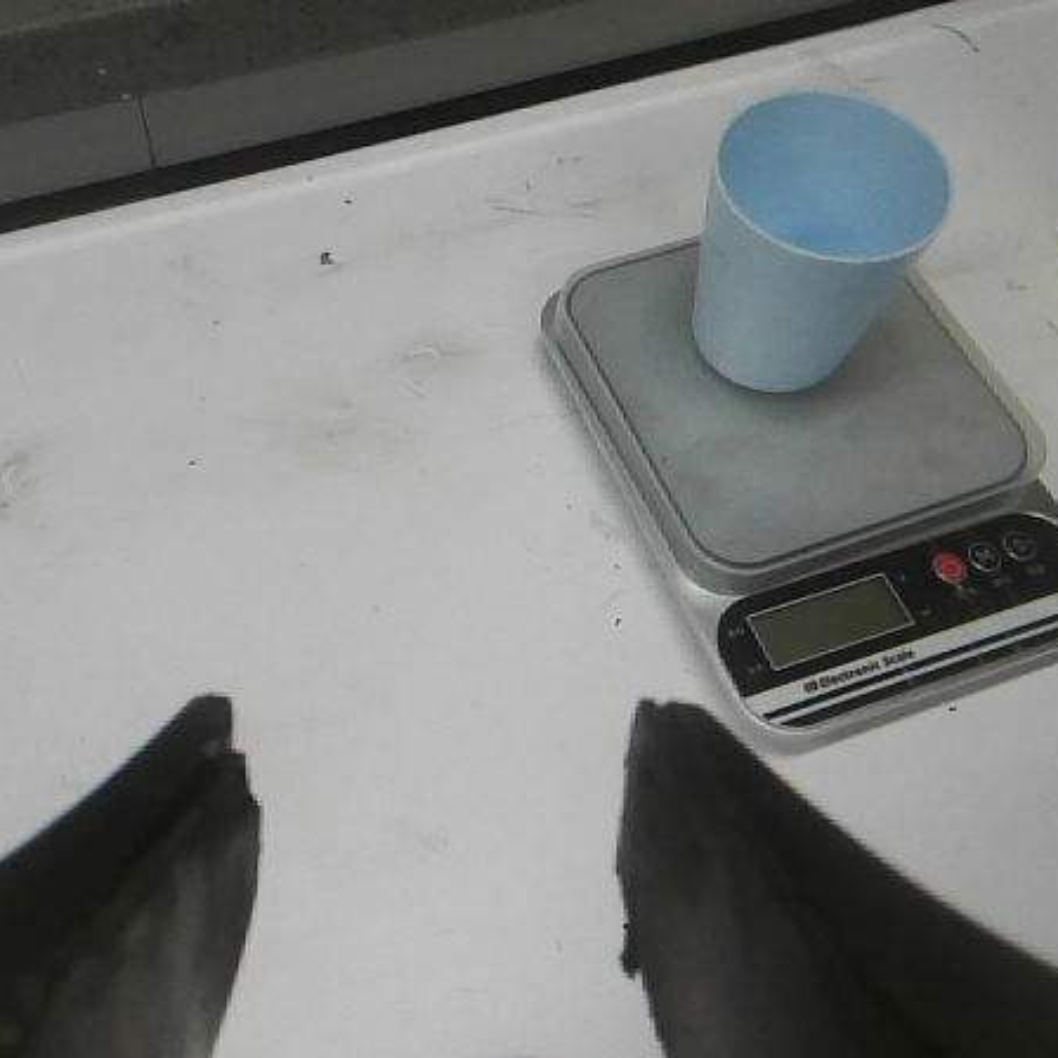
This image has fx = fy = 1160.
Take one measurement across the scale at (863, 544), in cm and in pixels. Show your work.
Real size ≈ 14.9 cm
Edges: (652, 551), (993, 373)
Size in pixels = √((993 - 652)² + (551 - 373)²) = 385 px
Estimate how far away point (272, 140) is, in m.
0.542
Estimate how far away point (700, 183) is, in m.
0.538
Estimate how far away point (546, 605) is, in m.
0.420
